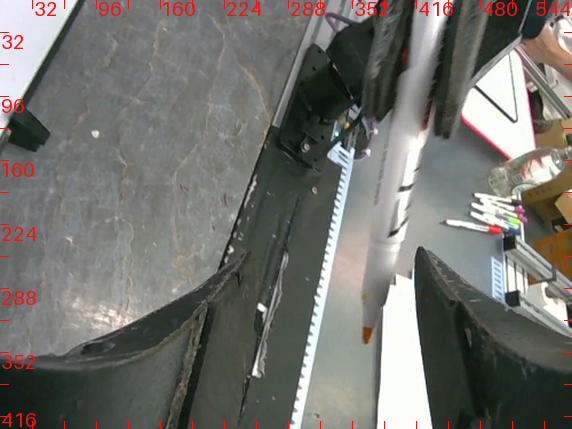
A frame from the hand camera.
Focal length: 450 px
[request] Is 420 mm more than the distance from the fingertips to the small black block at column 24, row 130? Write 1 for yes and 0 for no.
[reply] 1
